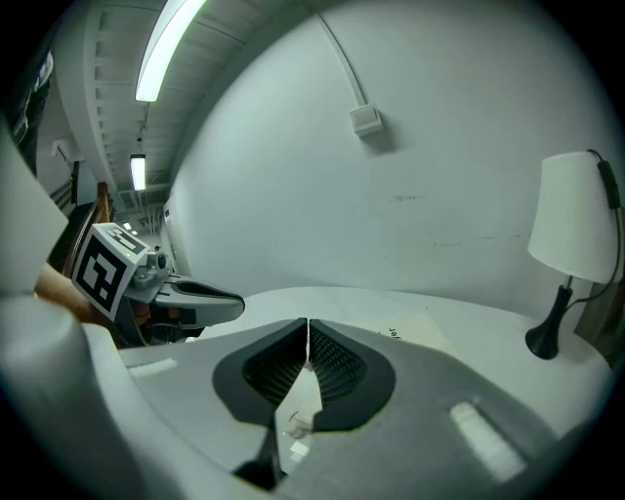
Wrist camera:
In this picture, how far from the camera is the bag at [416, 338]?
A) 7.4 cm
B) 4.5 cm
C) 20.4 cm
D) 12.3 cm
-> C) 20.4 cm
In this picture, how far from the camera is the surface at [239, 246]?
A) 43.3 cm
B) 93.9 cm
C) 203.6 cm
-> B) 93.9 cm
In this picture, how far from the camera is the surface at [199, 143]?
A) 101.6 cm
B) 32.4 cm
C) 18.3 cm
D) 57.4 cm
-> A) 101.6 cm
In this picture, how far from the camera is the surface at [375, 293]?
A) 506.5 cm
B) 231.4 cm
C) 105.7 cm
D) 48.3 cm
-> D) 48.3 cm
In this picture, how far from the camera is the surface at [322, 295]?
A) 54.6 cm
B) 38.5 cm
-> A) 54.6 cm
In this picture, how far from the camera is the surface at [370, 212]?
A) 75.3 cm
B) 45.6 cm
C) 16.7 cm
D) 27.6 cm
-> B) 45.6 cm
